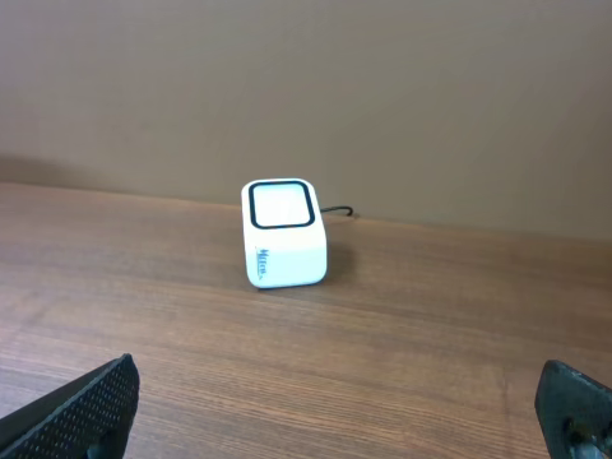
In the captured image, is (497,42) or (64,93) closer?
(497,42)

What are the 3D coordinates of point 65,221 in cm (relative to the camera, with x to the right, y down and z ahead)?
(-35.9, -1.3, 64.7)

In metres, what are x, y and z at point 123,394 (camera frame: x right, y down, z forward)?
(-0.039, 0.036, 0.092)

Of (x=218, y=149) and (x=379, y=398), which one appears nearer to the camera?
(x=379, y=398)

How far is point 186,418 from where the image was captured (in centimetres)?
31.6

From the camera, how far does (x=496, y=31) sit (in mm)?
494

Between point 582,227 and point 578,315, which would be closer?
point 578,315

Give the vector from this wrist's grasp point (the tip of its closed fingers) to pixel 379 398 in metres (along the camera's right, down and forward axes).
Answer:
(0.052, 0.100, 0.231)

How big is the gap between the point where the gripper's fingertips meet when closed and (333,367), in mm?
278

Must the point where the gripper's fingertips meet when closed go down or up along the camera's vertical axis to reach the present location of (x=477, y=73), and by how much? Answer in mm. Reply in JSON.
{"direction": "up", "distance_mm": 238}

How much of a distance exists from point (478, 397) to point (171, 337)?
0.919 ft

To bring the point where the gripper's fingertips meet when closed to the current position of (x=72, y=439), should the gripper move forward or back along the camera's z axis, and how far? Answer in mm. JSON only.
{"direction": "back", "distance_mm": 19}

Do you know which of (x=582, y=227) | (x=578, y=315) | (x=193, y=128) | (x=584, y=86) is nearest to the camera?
(x=578, y=315)

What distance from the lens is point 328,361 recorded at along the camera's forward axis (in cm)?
36.7

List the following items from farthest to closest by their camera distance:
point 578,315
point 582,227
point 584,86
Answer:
point 582,227
point 584,86
point 578,315

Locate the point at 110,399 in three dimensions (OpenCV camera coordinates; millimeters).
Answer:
(-40, 35, 87)

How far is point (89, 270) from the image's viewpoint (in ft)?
1.699

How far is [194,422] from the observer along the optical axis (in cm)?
31.2

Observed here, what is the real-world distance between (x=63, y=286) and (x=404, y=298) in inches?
15.14

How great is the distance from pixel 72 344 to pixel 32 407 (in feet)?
1.221

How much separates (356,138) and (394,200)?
4.40 inches

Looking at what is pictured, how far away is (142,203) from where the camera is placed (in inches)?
27.90

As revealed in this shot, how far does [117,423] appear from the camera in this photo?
0.090 meters

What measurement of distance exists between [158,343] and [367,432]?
209 mm

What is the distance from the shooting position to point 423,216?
0.624 meters

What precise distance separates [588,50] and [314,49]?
1.135 feet

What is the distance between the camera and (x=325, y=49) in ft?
1.843
